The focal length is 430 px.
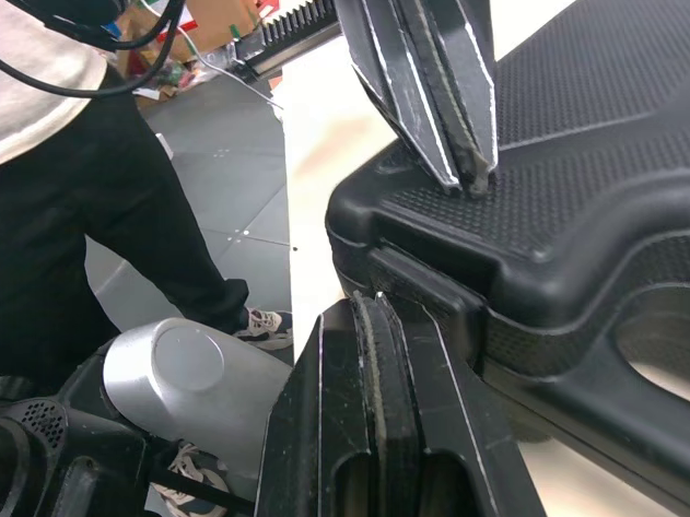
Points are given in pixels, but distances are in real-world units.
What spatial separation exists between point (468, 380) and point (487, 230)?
1.20 inches

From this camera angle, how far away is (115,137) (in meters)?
0.552

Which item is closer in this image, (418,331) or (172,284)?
(418,331)

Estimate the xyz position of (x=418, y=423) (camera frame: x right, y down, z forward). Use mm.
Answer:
(10, 22, 58)

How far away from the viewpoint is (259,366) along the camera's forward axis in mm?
349

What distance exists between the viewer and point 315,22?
0.142 meters

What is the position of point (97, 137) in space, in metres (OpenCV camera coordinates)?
(-0.311, -0.153, 0.534)

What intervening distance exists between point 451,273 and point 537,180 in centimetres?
2.6

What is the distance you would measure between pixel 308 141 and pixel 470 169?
0.623ft

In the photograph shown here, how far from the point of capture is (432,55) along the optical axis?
0.090m

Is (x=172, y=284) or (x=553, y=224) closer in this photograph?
(x=553, y=224)

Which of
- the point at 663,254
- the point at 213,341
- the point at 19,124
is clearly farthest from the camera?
the point at 19,124

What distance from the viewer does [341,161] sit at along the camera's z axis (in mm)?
239

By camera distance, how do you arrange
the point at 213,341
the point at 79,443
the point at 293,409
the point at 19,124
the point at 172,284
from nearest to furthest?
1. the point at 293,409
2. the point at 79,443
3. the point at 213,341
4. the point at 19,124
5. the point at 172,284

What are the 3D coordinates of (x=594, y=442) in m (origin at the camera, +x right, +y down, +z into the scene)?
(0.047, 0.034, 0.079)

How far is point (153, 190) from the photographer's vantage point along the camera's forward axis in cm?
63.5

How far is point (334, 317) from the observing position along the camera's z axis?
79mm

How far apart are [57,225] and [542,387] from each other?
0.606m

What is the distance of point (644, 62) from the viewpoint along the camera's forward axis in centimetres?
11.0

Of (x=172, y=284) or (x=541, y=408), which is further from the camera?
(x=172, y=284)

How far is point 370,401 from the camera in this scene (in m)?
0.061

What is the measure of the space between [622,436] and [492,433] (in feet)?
0.108

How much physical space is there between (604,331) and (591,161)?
0.114 feet
